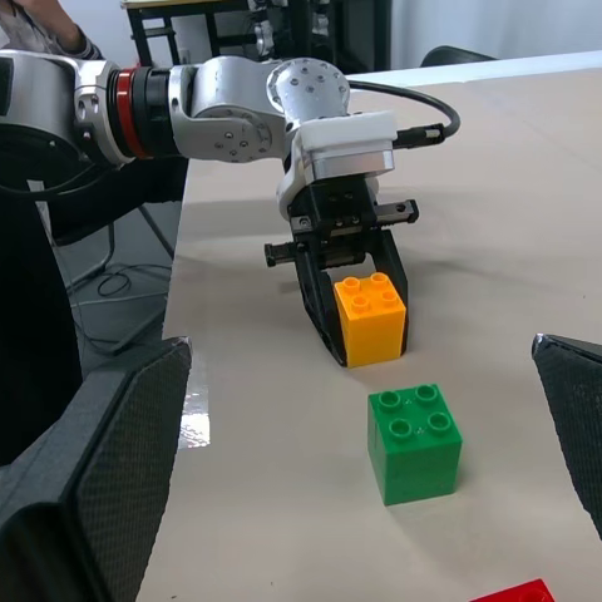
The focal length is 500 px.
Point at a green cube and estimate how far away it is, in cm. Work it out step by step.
Position in the image: (413, 432)
Edges: (405, 389), (425, 497)
Size in pixels = sqrt((425 - 405)^2 + (497 - 389)^2) = 110 px
Actual size ≈ 4.5 cm
Depth = focal length * actual size / size in pixels = 500 * 4.5 / 110 = 20.5 cm
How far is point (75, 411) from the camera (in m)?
0.07
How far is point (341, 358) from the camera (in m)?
0.27
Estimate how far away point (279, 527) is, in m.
0.20
